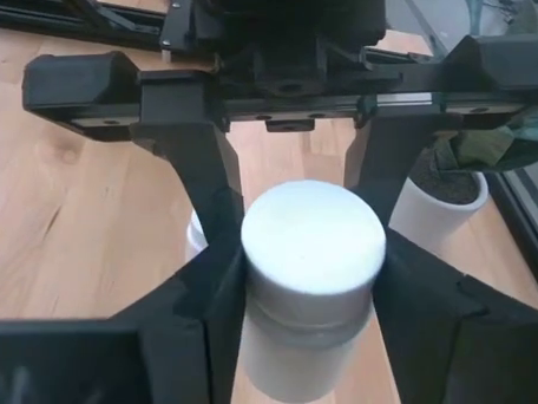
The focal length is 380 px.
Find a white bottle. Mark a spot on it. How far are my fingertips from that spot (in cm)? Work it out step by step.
Where the fingertips would meet: at (303, 256), depth ≈ 10.9 cm
White bottle: at (312, 233), depth ≈ 9.5 cm
Ahead = object depth − fingertip depth = 9.5 − 10.9 = -1.4 cm
Right of the fingertips ≈ 0.1 cm
Down from the fingertips ≈ -0.8 cm
Straight-line distance = √(ahead² + right² + down²) = √((-1.4)² + 0.1² + (-0.8)²) = 1.6 cm
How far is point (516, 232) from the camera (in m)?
0.429
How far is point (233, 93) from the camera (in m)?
0.140
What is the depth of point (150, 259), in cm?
32.6
